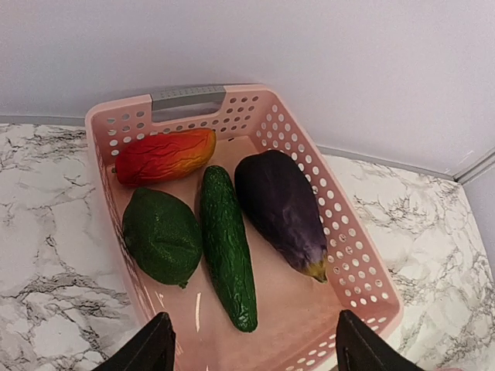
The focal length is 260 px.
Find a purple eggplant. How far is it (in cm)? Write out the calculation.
Location: (275, 197)
Edges: (248, 156), (325, 270)
Size in pixels = √((325 - 248)² + (270 - 156)²) = 138 px
Actual size ≈ 13.8 cm
Distance from the camera = focal length × actual size / size in pixels = 260 × 13.8 / 138 = 26.0 cm
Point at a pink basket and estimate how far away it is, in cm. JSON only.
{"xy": [292, 338], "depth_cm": 24.0}
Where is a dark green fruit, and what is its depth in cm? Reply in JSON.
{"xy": [160, 227], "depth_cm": 19.0}
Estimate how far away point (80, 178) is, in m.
0.244
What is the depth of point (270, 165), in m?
0.251
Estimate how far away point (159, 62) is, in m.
0.251
